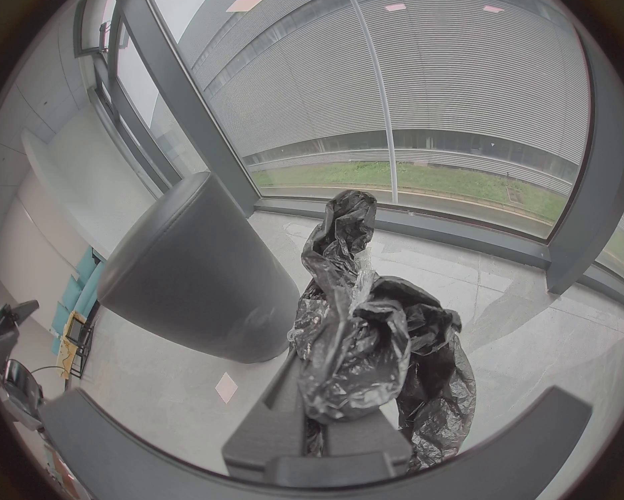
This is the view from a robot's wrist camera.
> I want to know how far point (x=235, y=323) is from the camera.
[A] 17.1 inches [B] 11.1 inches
[B] 11.1 inches
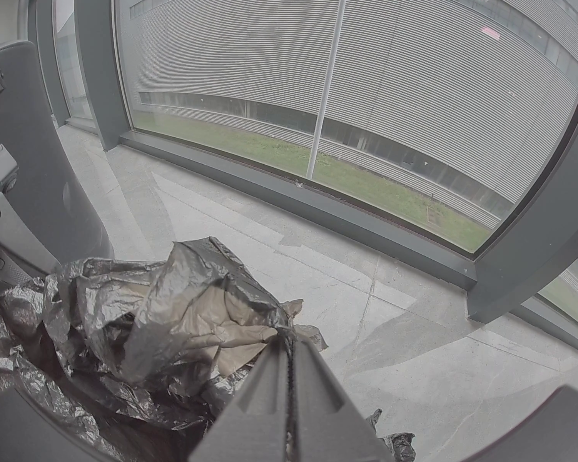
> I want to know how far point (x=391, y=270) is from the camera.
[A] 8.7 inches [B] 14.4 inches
[B] 14.4 inches
